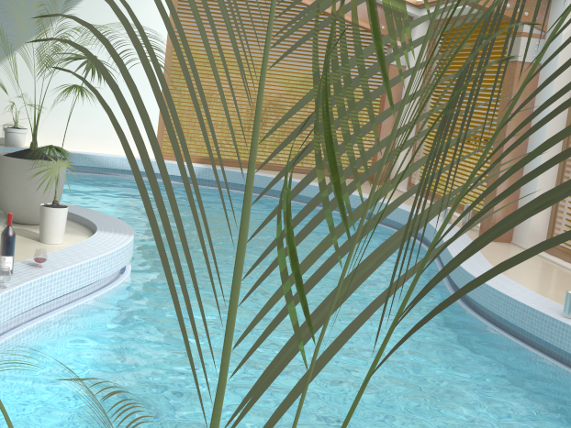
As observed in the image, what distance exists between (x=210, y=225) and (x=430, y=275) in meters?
2.84

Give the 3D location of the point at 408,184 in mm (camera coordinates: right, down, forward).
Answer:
(2183, -528, 14744)

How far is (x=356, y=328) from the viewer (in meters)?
0.91

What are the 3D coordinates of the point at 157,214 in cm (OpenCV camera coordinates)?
(-169, 0, 1064)

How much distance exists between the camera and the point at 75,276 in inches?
240

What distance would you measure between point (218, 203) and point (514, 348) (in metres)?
6.37

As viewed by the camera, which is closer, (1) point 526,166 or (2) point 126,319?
(2) point 126,319

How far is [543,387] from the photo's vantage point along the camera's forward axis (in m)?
5.83

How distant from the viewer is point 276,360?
2.94ft

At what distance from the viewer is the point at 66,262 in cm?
609

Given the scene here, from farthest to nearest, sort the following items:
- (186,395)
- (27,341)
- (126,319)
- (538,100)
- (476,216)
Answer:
(538,100), (126,319), (27,341), (186,395), (476,216)

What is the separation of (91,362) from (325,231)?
6201mm

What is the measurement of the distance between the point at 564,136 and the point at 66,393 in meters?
4.37

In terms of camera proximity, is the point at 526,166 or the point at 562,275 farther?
the point at 526,166

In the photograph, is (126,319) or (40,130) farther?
(40,130)

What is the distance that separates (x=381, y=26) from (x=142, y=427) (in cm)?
1151

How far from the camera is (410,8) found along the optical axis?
14.3 metres

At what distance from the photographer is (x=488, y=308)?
728 cm

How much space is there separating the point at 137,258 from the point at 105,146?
687 centimetres

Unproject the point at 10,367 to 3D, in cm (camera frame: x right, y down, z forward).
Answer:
(-164, 92, 477)

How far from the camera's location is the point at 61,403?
4.39 meters

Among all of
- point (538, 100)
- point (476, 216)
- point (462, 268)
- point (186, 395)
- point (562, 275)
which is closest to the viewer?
point (476, 216)

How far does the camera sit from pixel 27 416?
417 centimetres
